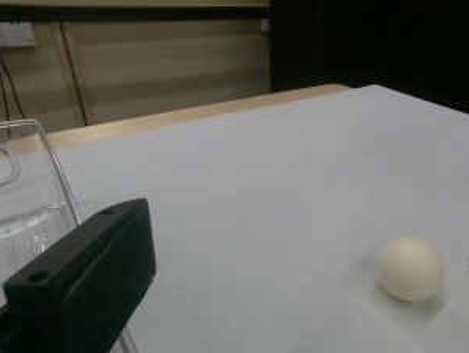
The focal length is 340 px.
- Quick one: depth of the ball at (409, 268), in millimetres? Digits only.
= 201
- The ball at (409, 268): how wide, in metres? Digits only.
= 0.039
